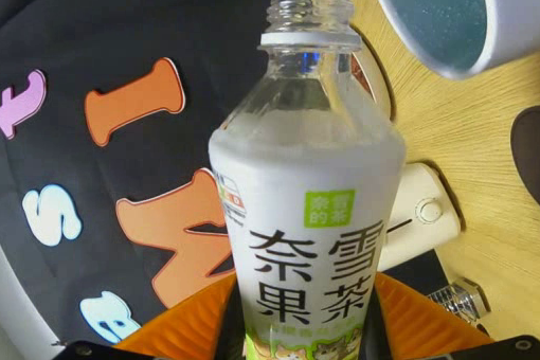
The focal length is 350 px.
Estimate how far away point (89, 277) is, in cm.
69.8
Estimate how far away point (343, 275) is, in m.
0.10
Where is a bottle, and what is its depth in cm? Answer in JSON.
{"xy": [307, 144], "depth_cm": 8.6}
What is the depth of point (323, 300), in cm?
9.9
